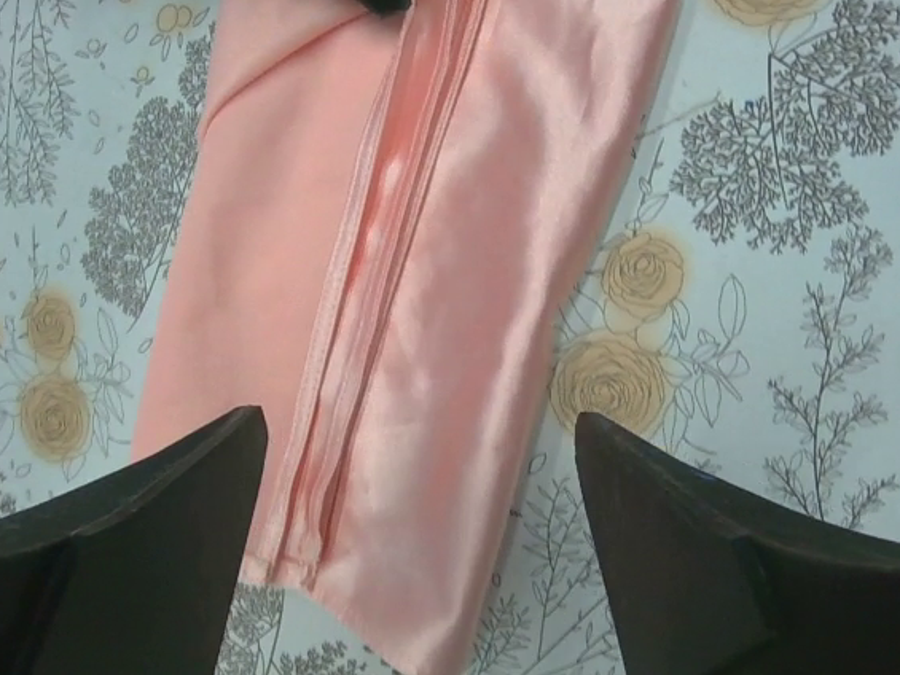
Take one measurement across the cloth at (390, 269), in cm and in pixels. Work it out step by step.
Physical size ≈ 14.0 cm
Edges: (188, 204), (550, 322)
Size in the image = √((550 − 188)² + (322 − 204)²) = 381 px
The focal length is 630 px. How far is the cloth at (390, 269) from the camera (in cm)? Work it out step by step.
Depth = focal length × physical size / size in the image = 630 × 14.0 / 381 = 23.1 cm
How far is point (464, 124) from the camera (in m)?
0.218
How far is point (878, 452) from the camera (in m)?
0.196
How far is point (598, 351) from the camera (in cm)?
21.6
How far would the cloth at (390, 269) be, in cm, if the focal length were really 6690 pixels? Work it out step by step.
Depth = focal length × physical size / size in the image = 6690 × 14.0 / 381 = 245.8 cm
